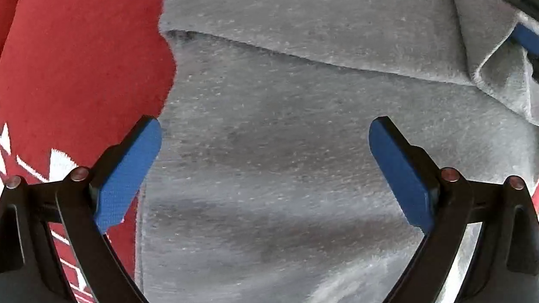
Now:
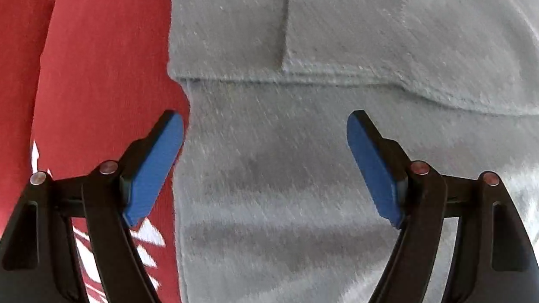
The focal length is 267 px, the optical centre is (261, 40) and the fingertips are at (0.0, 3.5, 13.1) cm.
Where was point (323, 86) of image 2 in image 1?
[318, 65]
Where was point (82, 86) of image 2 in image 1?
[59, 30]
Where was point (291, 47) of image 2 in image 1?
[290, 18]
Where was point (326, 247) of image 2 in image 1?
[301, 238]
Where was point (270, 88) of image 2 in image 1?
[264, 57]
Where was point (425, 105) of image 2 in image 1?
[411, 102]
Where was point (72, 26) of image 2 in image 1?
out of view
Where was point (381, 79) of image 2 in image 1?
[376, 68]
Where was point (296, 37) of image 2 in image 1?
[297, 10]
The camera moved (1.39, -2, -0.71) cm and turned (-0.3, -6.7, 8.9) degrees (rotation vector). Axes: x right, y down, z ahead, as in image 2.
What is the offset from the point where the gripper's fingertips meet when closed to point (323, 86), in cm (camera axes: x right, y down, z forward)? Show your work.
In image 1: (318, 65)
Lens distortion: small
Without the rotation = (318, 65) rotated by (0.3, 6.7, -8.9) degrees = (355, 53)
Disparity in y = 53 - 86 = -33 px
Pixels from centre = 53 - 40 = 13 px
Depth = (focal length · move down - pixels from centre · move ahead) / disparity = (267 · (-2) - 13 · (-0.71)) / (-33) = (-534 - (-9.23)) / (-33) = -524.77 / (-33) = 15.9 cm
Right of the camera = (x - centre x) · depth / focal length = (323 - 261) · 15.9 / 267 = 3.7 cm
Down from the camera = (y - centre y) · depth / focal length = (86 - 40) · 15.9 / 267 = 2.7 cm
Offset = (right, down, depth) - fingertips = (3.7, 2.7, 15.9) - (0.0, 3.5, 13.1) = (3.7, -0.8, 2.8) cm
Between the fingers? no
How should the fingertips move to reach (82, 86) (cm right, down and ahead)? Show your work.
In image 1: (59, 30)
Lens distortion: too large to triangulate
Estimated depth ≈ 16.4 cm
Right of the camera ≈ -13.4 cm
Down from the camera ≈ 3.4 cm
Offset = (right, down, depth) - fingertips = (-13.4, 3.4, 16.4) - (0.0, 3.5, 13.1) = (-13.4, -0.1, 3.3) cm
Between the fingers? no
